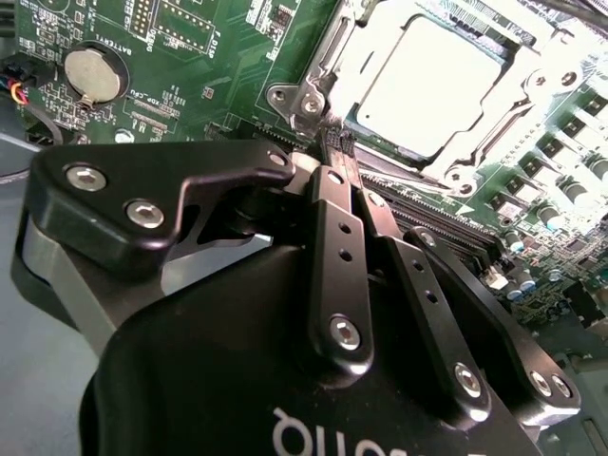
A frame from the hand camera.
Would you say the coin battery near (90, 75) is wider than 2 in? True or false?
False.
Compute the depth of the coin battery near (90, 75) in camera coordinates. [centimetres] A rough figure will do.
14 cm.
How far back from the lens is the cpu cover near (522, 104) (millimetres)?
144 mm.
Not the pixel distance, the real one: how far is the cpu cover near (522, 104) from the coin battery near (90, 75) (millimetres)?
164 mm.
